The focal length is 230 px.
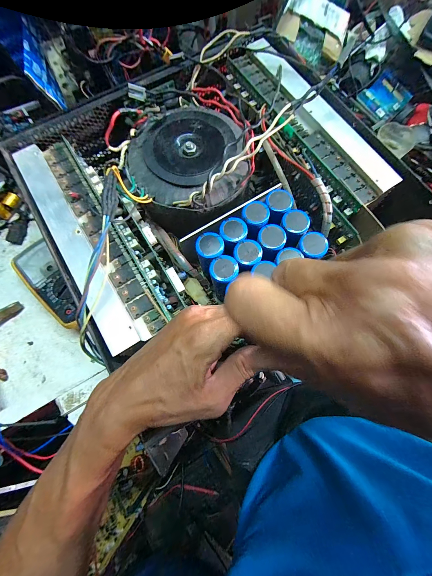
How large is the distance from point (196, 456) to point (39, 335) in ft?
1.71

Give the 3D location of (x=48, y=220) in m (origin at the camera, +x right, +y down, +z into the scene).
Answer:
(-0.205, -0.080, 0.309)

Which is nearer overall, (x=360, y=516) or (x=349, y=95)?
(x=360, y=516)

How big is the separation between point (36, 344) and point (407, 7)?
0.91m

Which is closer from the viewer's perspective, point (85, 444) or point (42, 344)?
point (85, 444)

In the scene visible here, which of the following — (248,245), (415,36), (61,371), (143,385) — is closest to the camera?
(143,385)

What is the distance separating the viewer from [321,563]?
172mm

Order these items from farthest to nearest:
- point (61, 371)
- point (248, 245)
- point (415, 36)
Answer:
point (415, 36)
point (61, 371)
point (248, 245)

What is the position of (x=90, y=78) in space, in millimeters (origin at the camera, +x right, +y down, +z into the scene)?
(-196, -333, 410)

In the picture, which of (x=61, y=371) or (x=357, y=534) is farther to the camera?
(x=61, y=371)

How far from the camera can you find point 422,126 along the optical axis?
451mm

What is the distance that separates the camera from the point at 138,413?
0.568 ft

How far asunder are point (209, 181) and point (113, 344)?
0.22 meters

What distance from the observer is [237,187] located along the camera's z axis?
32.2 centimetres

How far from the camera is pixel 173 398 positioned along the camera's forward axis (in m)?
0.17

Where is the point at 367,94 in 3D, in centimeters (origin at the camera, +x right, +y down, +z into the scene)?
(30.1, -37.4, 45.4)

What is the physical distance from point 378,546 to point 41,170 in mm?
537

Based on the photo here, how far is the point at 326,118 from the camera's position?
336 millimetres

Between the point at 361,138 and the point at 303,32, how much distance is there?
30.6 cm

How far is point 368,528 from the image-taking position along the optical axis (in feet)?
0.58

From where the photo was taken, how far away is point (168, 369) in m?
0.17

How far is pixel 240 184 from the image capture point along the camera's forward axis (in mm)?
322

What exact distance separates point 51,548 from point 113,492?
44.8cm
